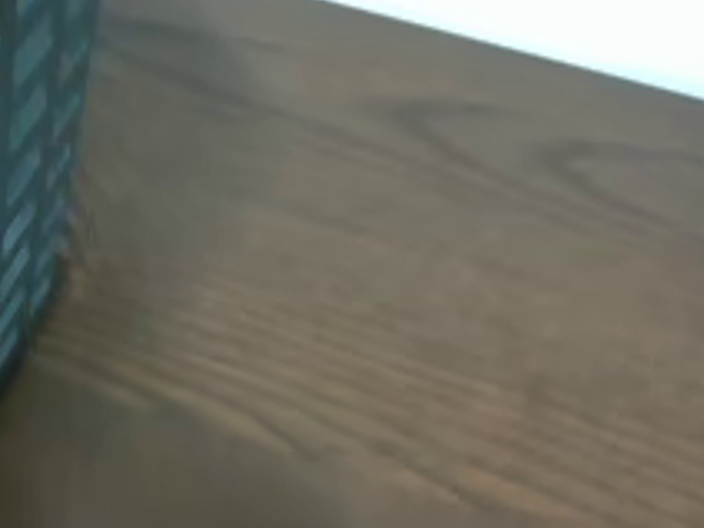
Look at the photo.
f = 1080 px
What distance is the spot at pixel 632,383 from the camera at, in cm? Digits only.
50.4
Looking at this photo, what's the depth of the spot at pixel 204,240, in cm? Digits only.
51.1
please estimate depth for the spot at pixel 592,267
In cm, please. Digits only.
55.6
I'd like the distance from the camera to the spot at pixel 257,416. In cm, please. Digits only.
44.6
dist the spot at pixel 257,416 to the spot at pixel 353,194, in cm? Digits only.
15.3
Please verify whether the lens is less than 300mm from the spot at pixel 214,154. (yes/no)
no
